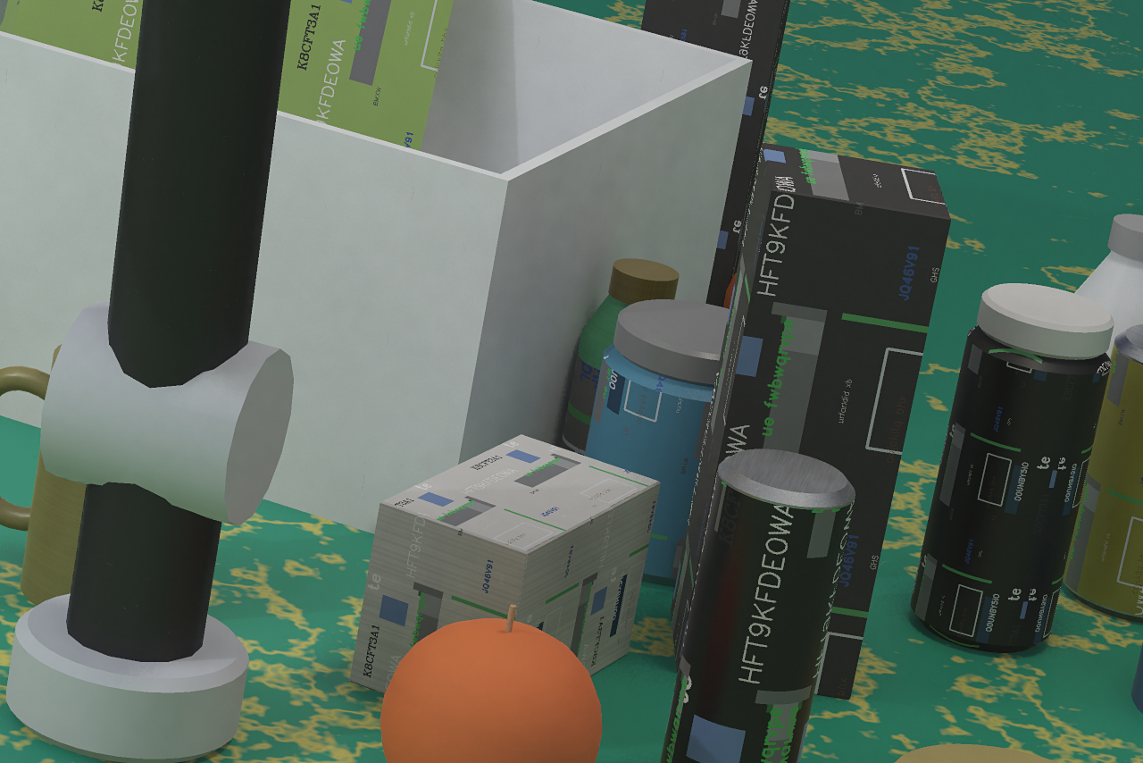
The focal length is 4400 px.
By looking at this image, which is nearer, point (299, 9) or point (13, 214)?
point (13, 214)

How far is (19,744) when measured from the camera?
64.40 inches

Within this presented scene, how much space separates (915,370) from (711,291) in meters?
0.466

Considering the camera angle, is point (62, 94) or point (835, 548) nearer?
point (835, 548)

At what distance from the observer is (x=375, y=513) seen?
1.902 metres

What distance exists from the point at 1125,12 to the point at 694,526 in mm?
1388

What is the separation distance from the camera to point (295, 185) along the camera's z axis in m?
1.880

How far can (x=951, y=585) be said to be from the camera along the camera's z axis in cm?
189.1

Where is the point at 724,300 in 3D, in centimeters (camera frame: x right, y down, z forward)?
(7.7, -4.1, 222.3)

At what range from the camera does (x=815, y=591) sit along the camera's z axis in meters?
1.660

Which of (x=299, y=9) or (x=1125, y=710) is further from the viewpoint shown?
(x=299, y=9)

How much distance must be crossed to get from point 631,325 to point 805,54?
99.4 cm

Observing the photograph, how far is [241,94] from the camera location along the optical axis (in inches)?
61.43

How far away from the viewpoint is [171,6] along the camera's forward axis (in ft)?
5.080

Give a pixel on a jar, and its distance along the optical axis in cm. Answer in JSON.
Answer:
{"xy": [1013, 467], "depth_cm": 186.7}

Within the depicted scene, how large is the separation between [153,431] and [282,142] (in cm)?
30.2

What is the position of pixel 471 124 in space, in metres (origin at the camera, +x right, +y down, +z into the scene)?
(-0.049, -0.126, 2.167)

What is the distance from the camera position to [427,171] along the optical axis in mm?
1854
